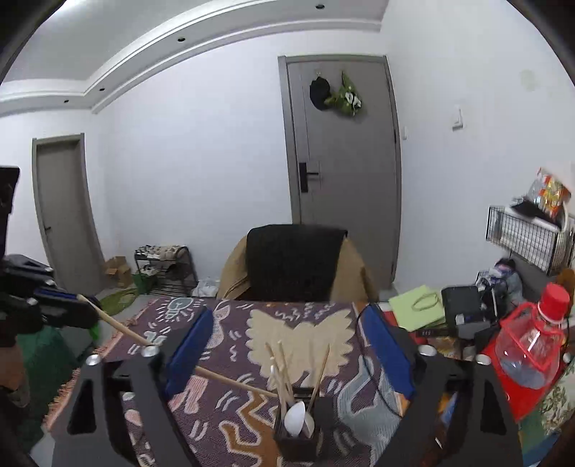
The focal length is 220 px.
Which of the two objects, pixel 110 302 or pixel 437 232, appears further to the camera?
pixel 110 302

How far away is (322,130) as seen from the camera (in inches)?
58.60

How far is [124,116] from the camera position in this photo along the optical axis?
157.9 centimetres

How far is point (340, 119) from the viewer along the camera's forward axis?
4.702ft

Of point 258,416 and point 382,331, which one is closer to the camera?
point 382,331

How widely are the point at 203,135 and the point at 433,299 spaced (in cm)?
190.4

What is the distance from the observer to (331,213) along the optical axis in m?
1.711

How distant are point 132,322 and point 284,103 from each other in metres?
1.676

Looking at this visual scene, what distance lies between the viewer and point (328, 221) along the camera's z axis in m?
1.735

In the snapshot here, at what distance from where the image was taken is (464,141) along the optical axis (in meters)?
0.625

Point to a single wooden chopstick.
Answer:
(118, 325)

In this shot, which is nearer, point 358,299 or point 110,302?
point 358,299

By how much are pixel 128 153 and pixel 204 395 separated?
2.414m

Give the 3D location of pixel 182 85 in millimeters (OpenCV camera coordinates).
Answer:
(-953, -1467, 1440)

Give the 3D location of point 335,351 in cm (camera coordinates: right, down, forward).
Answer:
(10.2, 22.1, 41.9)

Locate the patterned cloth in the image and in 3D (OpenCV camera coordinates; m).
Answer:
(252,316), at (-0.093, 0.186, 0.563)

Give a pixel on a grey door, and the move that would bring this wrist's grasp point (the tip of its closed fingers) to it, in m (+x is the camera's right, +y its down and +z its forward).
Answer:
(345, 144), offset (0.439, -0.809, 1.372)

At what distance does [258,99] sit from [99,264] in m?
2.630

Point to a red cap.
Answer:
[554,303]

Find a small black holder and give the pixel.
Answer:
(299, 440)

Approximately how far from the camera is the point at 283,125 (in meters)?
1.513

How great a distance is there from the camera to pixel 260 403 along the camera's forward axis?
0.314 m

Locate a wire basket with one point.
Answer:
(525, 237)
